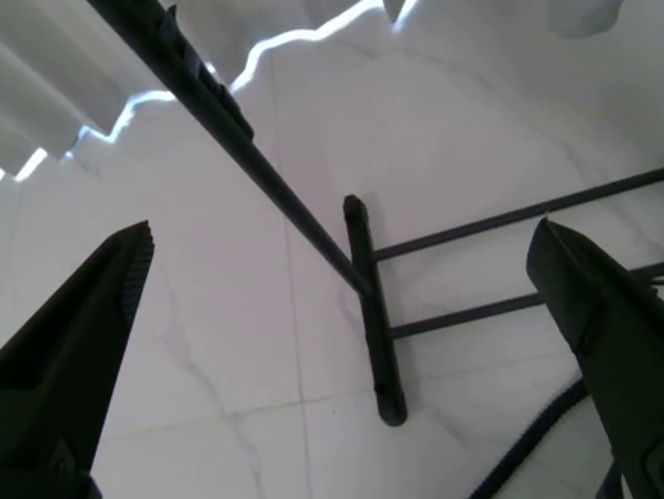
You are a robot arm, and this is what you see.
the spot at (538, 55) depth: 0.941 meters.
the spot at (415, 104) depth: 0.992 meters.
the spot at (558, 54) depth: 0.930 meters.
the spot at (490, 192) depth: 0.864 meters.
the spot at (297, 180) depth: 1.011 meters.
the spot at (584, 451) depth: 0.669 meters.
